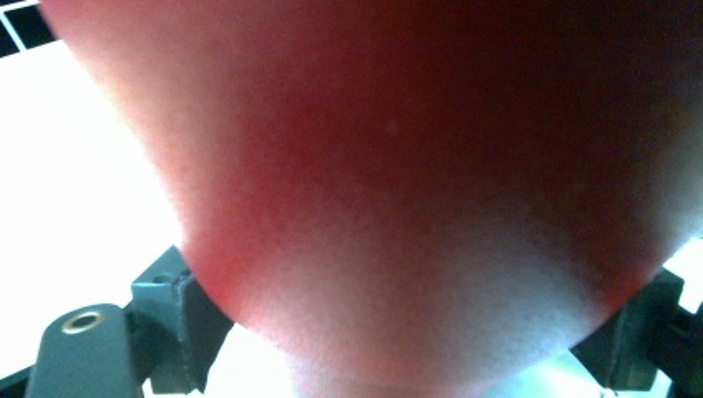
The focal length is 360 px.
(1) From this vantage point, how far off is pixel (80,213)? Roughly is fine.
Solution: It's roughly 19 cm from the lens.
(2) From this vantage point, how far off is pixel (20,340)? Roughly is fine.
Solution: It's roughly 15 cm from the lens.
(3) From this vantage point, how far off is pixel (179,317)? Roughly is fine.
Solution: It's roughly 7 cm from the lens.
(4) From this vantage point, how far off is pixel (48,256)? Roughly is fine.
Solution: It's roughly 17 cm from the lens.
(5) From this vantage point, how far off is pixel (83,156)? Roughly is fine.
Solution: It's roughly 23 cm from the lens.
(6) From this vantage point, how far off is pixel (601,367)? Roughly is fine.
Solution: It's roughly 7 cm from the lens.
